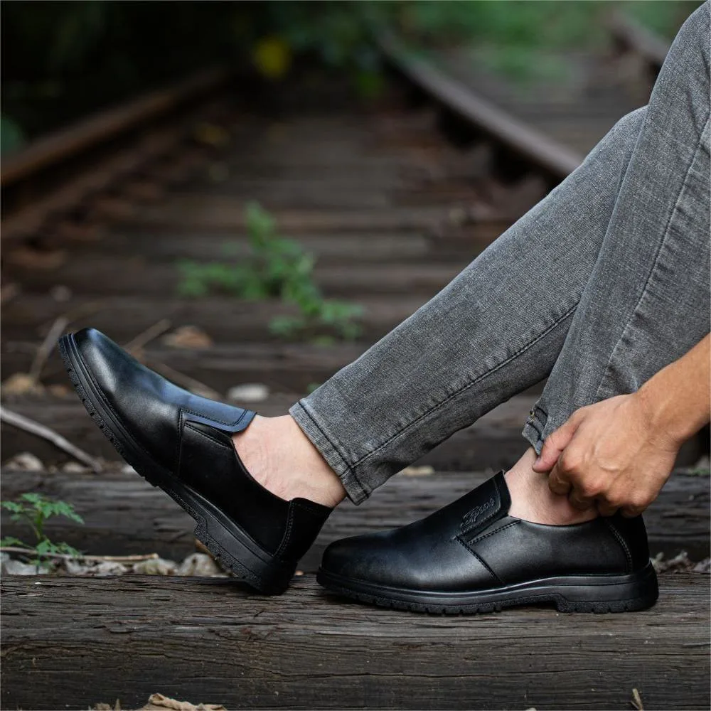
need width of the black leather shoe at pixel (496, 562)
Report lengths in m.

0.12 m

The rubber outsole at pixel (510, 595) — real length, in m?

0.29 m

Report the depth value at the rolled denim cuff at pixel (328, 449). Report lengths in m.

1.34 m

Longest visible extent of the black leather shoe at pixel (496, 562), in m?

0.29 m

